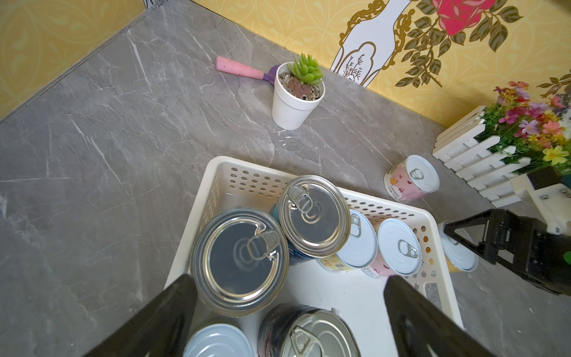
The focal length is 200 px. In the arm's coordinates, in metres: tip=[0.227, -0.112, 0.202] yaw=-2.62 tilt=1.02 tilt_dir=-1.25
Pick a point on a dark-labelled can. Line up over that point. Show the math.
Dark-labelled can: at (300, 330)
Spot straight below the gripper: (255, 289)
Gap right in the picture ≈ 0.040 m
Gap up in the picture ≈ -0.028 m
Picture right, in the arm's axes = (cos(yaw), sin(yaw)) = (cos(-2.62), sin(-2.62)) = (-0.867, -0.498)
Picture up, in the arm's axes = (-sin(yaw), cos(yaw)) = (0.498, -0.867)
Move = gap right × picture right + gap up × picture up = 0.040 × (-0.867, -0.498) + (-0.028) × (0.498, -0.867) = (-0.049, 0.004) m
New position = tip + move = (0.227, -0.112) + (-0.049, 0.004) = (0.178, -0.108) m
Length of the move = √((-0.049)² + 0.004²) = 0.049 m
Lined up before the move (within 0.02 m)? 0.049 ≥ 0.02, so no
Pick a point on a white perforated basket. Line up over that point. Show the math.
White perforated basket: at (238, 182)
Spot straight below the gripper: (255, 289)
Gap right in the picture ≈ -0.021 m
Gap up in the picture ≈ 0.125 m
Picture right, in the arm's axes = (cos(yaw), sin(yaw)) = (cos(-2.62), sin(-2.62)) = (-0.867, -0.498)
Picture up, in the arm's axes = (-sin(yaw), cos(yaw)) = (0.498, -0.867)
Move = gap right × picture right + gap up × picture up = -0.021 × (-0.867, -0.498) + 0.125 × (0.498, -0.867) = (0.080, -0.098) m
New position = tip + move = (0.227, -0.112) + (0.080, -0.098) = (0.307, -0.210) m
Length of the move = √(0.080² + (-0.098)²) = 0.127 m
Lined up before the move (within 0.02 m)? 0.127 ≥ 0.02, so no
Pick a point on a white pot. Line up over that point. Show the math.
White pot: at (292, 109)
Spot straight below the gripper: (255, 289)
Gap right in the picture ≈ 0.055 m
Gap up in the picture ≈ 0.260 m
Picture right, in the arm's axes = (cos(yaw), sin(yaw)) = (cos(-2.62), sin(-2.62)) = (-0.867, -0.498)
Picture up, in the arm's axes = (-sin(yaw), cos(yaw)) = (0.498, -0.867)
Move = gap right × picture right + gap up × picture up = 0.055 × (-0.867, -0.498) + 0.260 × (0.498, -0.867) = (0.082, -0.253) m
New position = tip + move = (0.227, -0.112) + (0.082, -0.253) = (0.309, -0.365) m
Length of the move = √(0.082² + (-0.253)²) = 0.266 m
Lined up before the move (within 0.02 m)? 0.266 ≥ 0.02, so no
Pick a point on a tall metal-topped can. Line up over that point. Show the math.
Tall metal-topped can: at (310, 210)
Spot straight below the gripper: (255, 289)
Gap right in the picture ≈ 0.055 m
Gap up in the picture ≈ 0.072 m
Picture right, in the arm's axes = (cos(yaw), sin(yaw)) = (cos(-2.62), sin(-2.62)) = (-0.867, -0.498)
Picture up, in the arm's axes = (-sin(yaw), cos(yaw)) = (0.498, -0.867)
Move = gap right × picture right + gap up × picture up = 0.055 × (-0.867, -0.498) + 0.072 × (0.498, -0.867) = (-0.012, -0.090) m
New position = tip + move = (0.227, -0.112) + (-0.012, -0.090) = (0.215, -0.202) m
Length of the move = √((-0.012)² + (-0.090)²) = 0.091 m
Lined up before the move (within 0.02 m)? 0.091 ≥ 0.02, so no
